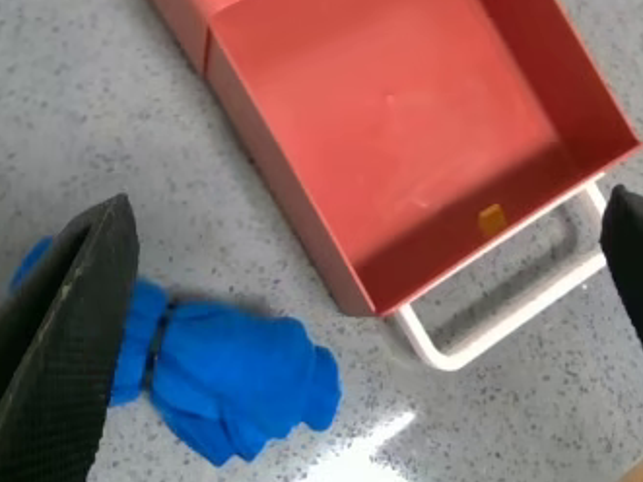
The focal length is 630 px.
Taking depth into account, the surface at <12, 30> and the surface at <92, 181> are 10.0 cm apart.
Comparing how far the surface at <140, 374> and the surface at <92, 181> are from the camera, the nearer is the surface at <140, 374>.
A straight line from the surface at <612, 121> to the surface at <395, 76> would be 13.4 cm long.
